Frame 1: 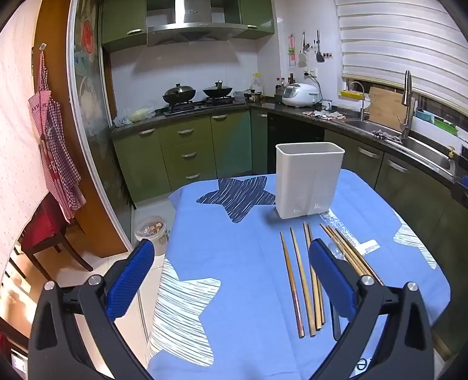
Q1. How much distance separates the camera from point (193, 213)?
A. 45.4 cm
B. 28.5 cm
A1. A

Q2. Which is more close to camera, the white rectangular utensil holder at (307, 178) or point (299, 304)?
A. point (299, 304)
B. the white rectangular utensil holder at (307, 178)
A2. A

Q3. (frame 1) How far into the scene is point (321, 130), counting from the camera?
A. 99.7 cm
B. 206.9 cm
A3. A

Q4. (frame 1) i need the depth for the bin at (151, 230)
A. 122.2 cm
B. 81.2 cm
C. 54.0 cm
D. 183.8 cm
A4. A

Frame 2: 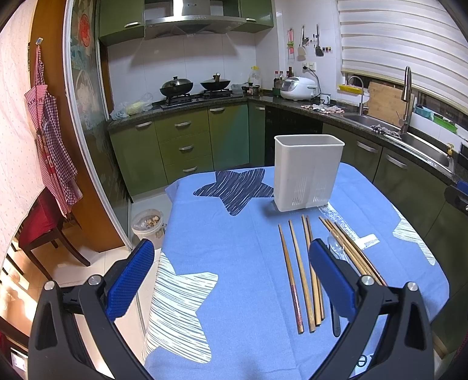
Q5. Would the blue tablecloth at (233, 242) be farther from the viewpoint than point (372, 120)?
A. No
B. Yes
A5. A

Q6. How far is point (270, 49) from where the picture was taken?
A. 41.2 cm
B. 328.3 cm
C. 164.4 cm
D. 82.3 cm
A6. C

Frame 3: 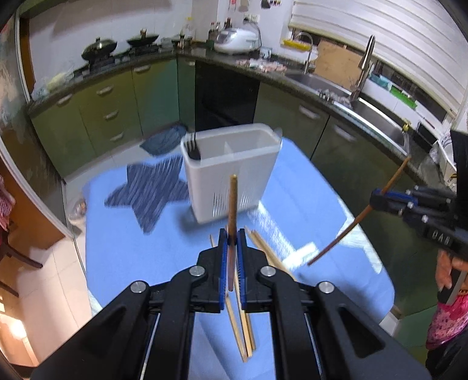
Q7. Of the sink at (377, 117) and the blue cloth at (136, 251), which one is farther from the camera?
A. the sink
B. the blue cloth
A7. A

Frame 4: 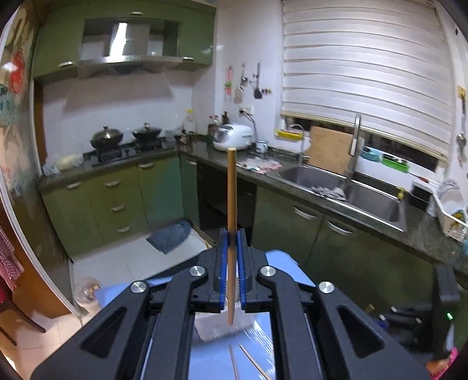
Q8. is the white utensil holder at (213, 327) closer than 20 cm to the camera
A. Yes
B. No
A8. B

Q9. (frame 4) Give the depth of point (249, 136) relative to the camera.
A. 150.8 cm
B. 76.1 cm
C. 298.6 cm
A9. A

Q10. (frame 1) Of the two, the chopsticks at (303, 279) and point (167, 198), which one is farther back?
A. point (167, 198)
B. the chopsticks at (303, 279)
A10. A

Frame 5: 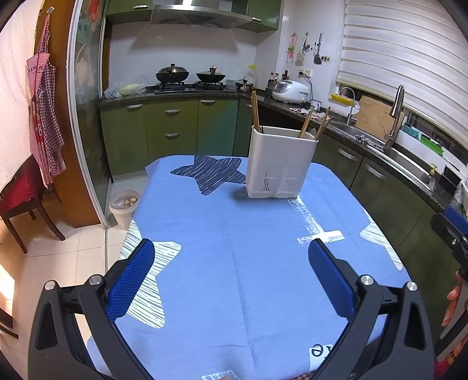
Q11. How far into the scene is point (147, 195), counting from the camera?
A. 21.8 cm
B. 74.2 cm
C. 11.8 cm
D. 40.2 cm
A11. D

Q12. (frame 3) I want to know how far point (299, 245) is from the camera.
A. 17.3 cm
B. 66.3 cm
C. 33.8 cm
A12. C

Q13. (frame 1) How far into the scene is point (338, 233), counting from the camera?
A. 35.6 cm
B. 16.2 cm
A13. A

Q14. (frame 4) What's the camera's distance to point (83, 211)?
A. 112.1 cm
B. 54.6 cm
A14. A

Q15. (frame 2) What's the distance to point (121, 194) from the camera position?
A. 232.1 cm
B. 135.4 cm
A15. B

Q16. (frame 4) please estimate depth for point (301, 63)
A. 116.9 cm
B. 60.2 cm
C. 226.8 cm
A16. A

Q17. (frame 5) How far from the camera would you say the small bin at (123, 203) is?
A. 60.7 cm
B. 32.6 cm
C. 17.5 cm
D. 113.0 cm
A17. D

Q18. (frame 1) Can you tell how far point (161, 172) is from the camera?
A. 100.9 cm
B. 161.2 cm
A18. B

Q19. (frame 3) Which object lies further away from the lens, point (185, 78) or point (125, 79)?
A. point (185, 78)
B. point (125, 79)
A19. A

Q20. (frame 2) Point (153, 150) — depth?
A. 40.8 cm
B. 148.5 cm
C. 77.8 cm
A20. B

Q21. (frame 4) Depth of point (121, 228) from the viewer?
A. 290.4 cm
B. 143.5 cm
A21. B

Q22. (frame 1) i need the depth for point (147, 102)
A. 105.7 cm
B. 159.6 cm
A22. B

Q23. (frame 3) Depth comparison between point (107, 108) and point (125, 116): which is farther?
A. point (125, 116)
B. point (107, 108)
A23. A

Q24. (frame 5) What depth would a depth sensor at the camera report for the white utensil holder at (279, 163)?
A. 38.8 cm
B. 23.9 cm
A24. A

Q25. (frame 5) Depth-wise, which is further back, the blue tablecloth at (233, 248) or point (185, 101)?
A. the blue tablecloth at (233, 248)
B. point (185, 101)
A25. B

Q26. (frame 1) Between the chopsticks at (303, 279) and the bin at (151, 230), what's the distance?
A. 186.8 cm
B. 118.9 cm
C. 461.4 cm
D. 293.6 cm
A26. B

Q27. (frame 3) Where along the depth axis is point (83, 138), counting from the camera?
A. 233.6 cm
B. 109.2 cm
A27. B

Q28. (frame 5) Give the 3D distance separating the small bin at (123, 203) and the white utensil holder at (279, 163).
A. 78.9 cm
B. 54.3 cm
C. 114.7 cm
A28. C

